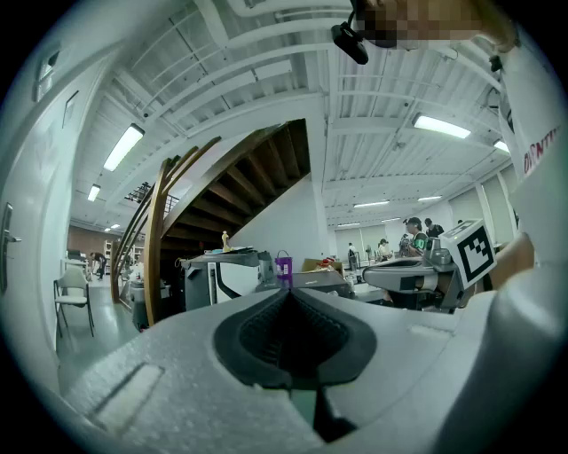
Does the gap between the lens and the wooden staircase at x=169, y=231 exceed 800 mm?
Yes
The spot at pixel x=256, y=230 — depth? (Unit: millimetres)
2380 mm
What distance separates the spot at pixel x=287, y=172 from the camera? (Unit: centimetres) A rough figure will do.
222 cm
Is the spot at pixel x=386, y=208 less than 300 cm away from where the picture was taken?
No
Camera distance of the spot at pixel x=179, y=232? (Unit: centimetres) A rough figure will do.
152 cm
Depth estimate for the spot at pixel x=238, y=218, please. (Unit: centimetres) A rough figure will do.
228 cm
